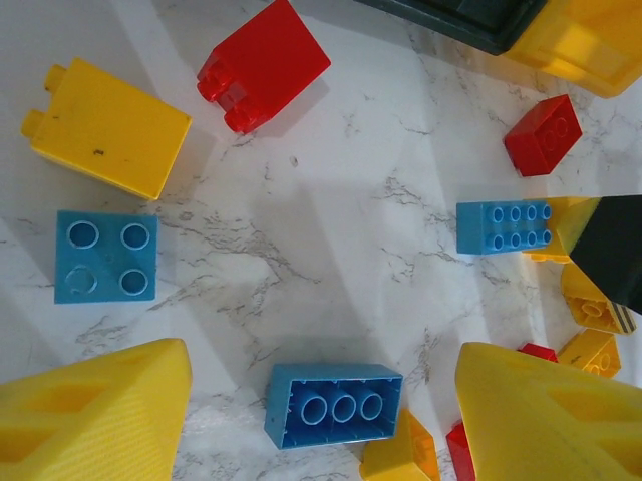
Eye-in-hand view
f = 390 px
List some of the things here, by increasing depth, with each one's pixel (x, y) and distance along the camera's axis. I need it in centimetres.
1. yellow toy brick: [96, 124]; 12.3 cm
2. blue toy brick: [100, 258]; 13.5 cm
3. red toy brick: [255, 72]; 14.7 cm
4. blue toy brick: [308, 404]; 18.0 cm
5. yellow toy brick: [410, 455]; 19.4 cm
6. black plastic part: [609, 250]; 20.3 cm
7. yellow toy brick: [595, 45]; 23.5 cm
8. blue toy brick: [503, 226]; 23.5 cm
9. red toy brick: [456, 439]; 24.1 cm
10. red toy brick: [542, 138]; 24.8 cm
11. yellow toy brick: [593, 351]; 28.9 cm

